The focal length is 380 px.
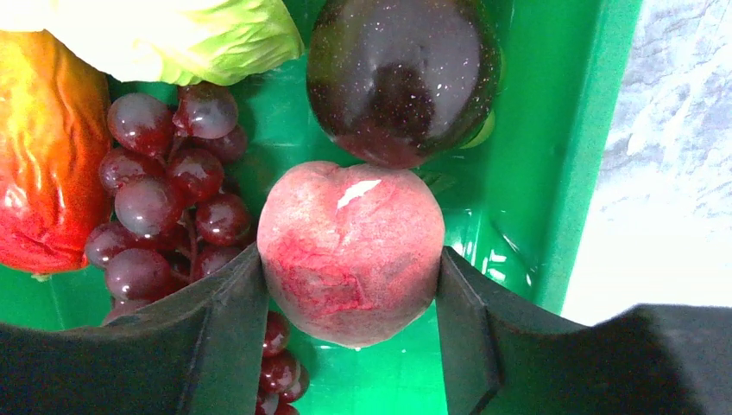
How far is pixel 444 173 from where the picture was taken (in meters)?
0.174

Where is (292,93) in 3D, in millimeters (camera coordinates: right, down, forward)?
(-35, -48, 162)

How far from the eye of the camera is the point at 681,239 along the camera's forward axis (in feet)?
0.617

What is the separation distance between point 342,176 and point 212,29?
0.190ft

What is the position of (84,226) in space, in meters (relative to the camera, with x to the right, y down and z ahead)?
(-0.114, 0.008, 0.147)

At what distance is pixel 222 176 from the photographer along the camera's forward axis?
147 mm

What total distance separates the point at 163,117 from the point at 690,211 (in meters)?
0.240

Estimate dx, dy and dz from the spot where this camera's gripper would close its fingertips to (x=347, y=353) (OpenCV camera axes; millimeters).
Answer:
(-8, 64, 60)

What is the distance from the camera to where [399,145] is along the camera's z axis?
113 mm

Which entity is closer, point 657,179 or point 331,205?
point 331,205

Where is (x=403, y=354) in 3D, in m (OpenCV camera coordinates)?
(0.017, 0.083, 0.210)

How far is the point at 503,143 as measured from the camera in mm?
156

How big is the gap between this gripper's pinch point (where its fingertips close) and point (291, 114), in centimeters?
6.8

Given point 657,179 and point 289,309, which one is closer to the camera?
point 289,309

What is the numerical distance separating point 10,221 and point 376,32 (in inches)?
5.72

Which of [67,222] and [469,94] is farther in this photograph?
[67,222]

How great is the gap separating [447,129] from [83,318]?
21.6 cm

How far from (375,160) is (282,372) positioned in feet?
0.368

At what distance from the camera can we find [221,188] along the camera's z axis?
0.517ft

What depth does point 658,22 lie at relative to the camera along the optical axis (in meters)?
0.155

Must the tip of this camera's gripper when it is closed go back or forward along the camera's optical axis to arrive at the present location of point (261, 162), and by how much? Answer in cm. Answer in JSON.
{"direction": "forward", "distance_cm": 2.2}

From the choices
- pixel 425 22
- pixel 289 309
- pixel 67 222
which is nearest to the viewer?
pixel 425 22

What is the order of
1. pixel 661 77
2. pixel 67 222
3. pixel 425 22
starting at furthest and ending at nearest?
pixel 661 77
pixel 67 222
pixel 425 22

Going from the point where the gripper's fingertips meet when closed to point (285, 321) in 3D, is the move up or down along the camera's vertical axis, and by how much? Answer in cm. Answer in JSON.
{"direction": "down", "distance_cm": 3.5}

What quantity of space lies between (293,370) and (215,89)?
0.127 metres

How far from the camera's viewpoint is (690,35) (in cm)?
15.6

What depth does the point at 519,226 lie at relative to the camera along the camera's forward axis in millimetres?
141
